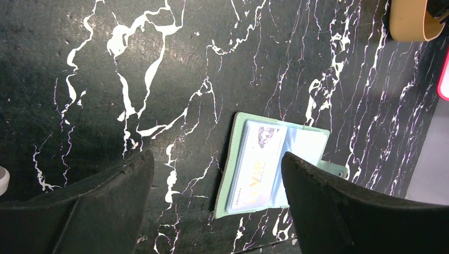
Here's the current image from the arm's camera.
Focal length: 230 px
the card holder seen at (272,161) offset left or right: right: 5.8cm
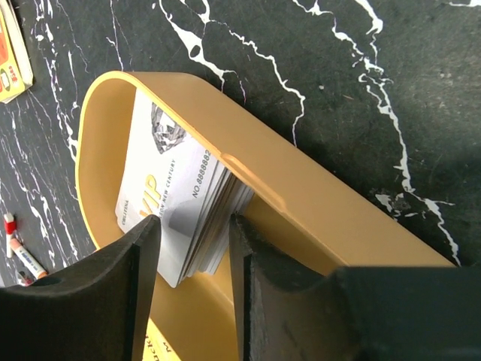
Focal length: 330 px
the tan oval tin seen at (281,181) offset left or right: right: 2.8cm
